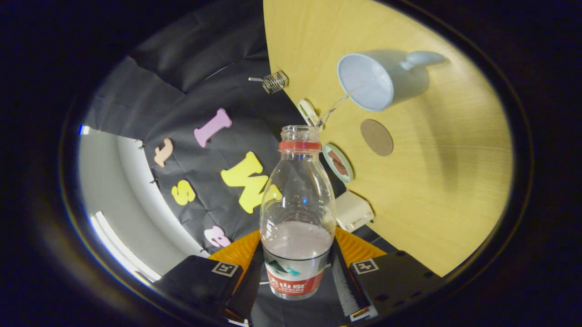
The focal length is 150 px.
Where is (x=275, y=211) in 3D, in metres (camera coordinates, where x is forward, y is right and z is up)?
(0.094, -0.013, -0.032)

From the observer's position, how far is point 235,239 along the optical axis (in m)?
0.97

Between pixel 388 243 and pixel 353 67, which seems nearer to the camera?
pixel 353 67

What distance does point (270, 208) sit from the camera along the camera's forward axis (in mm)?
96

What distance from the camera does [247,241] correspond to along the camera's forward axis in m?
0.10

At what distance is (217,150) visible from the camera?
875 millimetres

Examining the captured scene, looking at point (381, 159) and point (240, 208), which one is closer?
point (381, 159)

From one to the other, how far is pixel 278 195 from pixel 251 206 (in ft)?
2.97

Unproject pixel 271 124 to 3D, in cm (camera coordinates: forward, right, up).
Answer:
(82.7, -13.8, 30.4)

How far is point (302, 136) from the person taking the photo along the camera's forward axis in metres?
0.10

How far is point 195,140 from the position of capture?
871 millimetres

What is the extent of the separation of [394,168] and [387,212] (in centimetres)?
23.5

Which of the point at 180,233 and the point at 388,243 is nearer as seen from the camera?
the point at 388,243

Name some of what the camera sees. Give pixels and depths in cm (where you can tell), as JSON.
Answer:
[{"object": "round brown coaster", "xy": [376, 137], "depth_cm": 30.4}, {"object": "light blue cup", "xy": [377, 81], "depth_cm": 10.2}, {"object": "cream-coloured box", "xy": [352, 211], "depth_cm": 55.1}, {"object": "clear plastic bottle", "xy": [296, 213]}, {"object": "yellow wooden table", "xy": [432, 181]}, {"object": "small round dish", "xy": [338, 163]}]

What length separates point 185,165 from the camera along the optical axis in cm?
91.2

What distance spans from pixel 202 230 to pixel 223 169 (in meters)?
0.69

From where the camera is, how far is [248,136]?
0.85 metres

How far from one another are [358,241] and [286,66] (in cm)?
67.3
